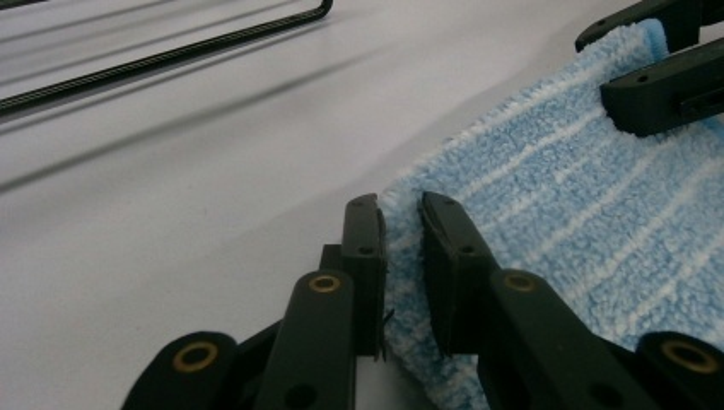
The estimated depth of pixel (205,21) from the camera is 14.2 cm.
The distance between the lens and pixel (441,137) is 13.6 cm.
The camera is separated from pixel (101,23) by 13.3 cm.
